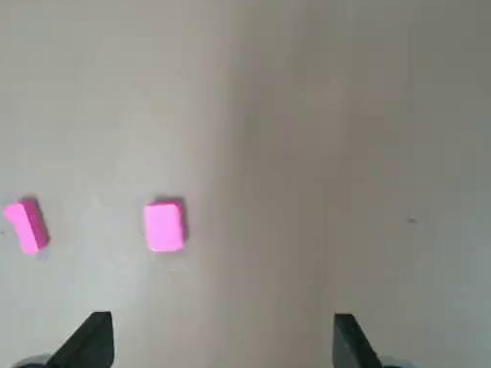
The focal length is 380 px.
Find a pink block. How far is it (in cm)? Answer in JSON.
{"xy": [23, 213], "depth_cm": 26.3}
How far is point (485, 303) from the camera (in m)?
0.28
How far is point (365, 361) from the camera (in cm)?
10.5
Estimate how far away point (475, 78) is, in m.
0.25
